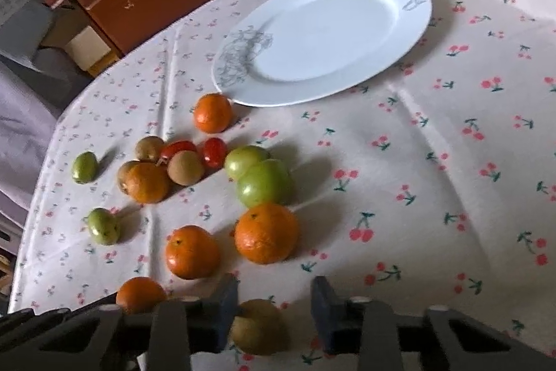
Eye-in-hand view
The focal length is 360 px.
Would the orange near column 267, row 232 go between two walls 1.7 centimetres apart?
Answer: no
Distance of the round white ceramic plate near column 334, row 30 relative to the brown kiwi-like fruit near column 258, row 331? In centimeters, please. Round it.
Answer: That's roughly 25 centimetres.
